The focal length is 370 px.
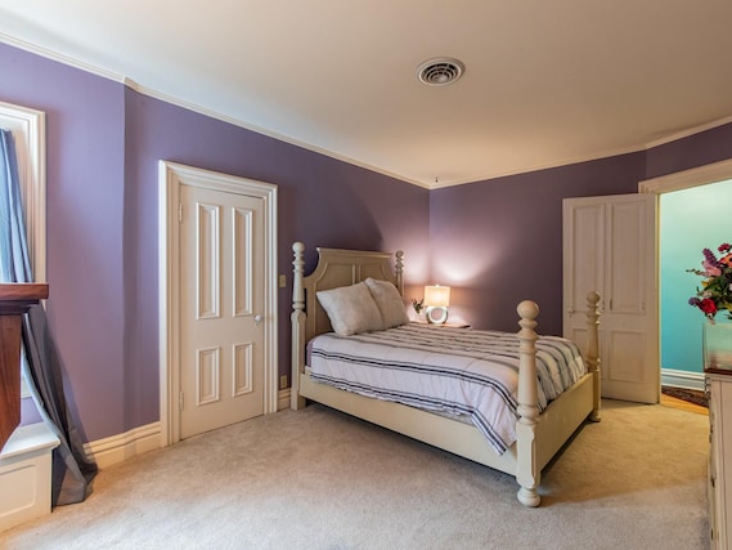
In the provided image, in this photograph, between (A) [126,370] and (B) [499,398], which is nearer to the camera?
(B) [499,398]

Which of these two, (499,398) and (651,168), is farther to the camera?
(651,168)

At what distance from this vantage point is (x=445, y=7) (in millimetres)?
1733

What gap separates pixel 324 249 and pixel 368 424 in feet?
5.23

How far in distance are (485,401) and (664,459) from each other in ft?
4.54

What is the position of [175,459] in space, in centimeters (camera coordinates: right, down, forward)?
(-122, 118, 240)

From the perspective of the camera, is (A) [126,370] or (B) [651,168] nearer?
(A) [126,370]

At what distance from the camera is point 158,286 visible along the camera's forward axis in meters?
2.57

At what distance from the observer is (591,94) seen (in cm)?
254

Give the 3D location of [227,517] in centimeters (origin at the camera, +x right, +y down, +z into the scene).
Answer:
(-69, 119, 185)

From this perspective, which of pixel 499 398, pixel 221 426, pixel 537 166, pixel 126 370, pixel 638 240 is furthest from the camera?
pixel 537 166

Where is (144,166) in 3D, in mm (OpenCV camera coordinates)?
(-1476, -721, 2502)

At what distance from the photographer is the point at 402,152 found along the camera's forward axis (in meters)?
3.76

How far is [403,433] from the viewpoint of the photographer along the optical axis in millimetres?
2480

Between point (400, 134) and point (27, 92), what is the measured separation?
2.49m

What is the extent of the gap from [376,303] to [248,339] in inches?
47.2

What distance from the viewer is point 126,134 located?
7.92 ft

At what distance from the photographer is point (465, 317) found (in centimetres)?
471

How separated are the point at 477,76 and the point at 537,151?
170 cm

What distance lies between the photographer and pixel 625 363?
11.5ft

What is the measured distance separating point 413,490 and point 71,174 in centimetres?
266

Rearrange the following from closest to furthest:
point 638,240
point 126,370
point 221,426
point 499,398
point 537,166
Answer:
point 499,398 < point 126,370 < point 221,426 < point 638,240 < point 537,166

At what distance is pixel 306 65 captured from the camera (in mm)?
2238
